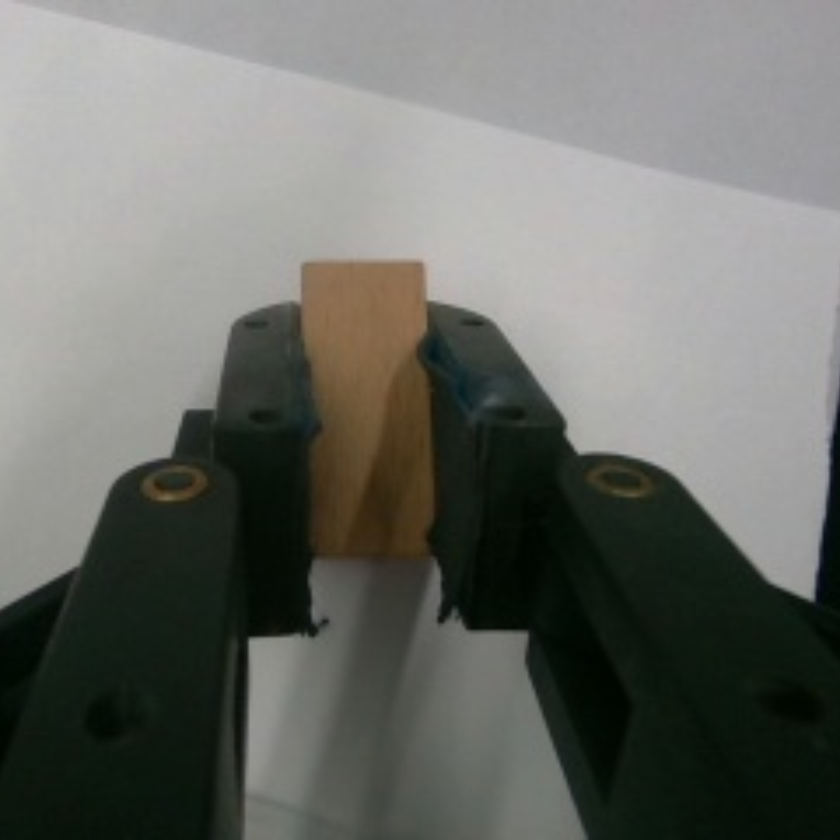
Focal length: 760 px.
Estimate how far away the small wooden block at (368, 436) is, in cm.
9.8
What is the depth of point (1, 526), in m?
0.110
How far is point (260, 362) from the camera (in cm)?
9.1
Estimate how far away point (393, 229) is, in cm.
11.9
